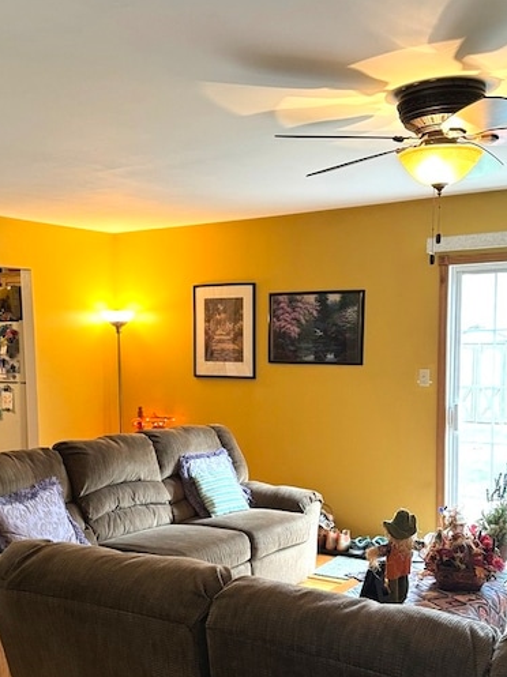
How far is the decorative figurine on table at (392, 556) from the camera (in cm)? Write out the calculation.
Opposite edges: (401, 509), (387, 602)
True span ≈ 38.3 cm
Apparent span = √((401 - 387)² + (602 - 509)²) = 94 px
Focal length ≈ 780 px
Distance = focal length × true span / apparent span = 780 × 38.3 / 94 = 317.8 cm
